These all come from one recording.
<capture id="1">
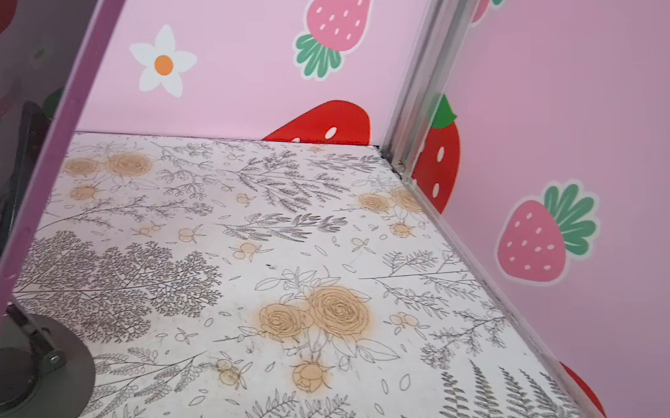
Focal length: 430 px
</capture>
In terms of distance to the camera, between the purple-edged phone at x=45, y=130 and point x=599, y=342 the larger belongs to point x=599, y=342.
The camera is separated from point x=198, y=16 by 40.7cm.
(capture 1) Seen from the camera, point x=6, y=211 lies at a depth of 11.5cm.
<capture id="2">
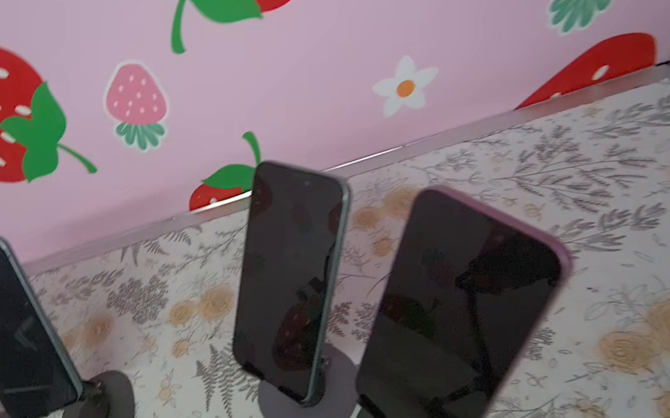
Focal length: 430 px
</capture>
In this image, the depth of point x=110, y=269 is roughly 48.4cm.
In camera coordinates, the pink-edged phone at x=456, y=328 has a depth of 22.6cm.
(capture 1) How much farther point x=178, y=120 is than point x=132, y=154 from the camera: 7.8cm.
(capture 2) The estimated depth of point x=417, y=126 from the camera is 53.0cm.
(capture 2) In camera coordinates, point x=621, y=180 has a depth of 43.6cm.
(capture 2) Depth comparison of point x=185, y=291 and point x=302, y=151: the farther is point x=302, y=151.
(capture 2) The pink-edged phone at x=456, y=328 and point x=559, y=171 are 28.0cm apart.
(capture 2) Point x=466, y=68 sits 49.4cm from the camera.
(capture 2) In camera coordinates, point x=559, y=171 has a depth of 45.4cm.
